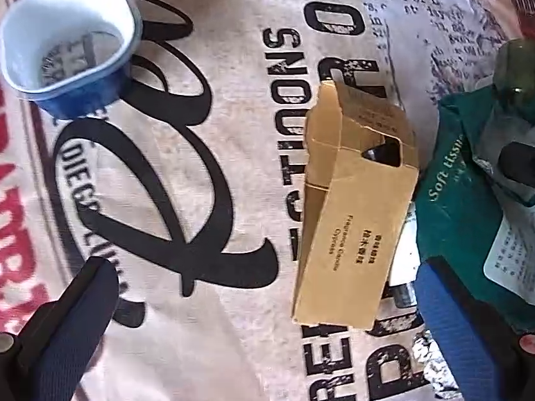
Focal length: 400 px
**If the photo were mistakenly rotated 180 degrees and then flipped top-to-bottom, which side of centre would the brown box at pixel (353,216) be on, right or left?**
Left.

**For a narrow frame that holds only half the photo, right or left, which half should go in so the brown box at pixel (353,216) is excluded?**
Left.

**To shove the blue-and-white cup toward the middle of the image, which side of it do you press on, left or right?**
Left.

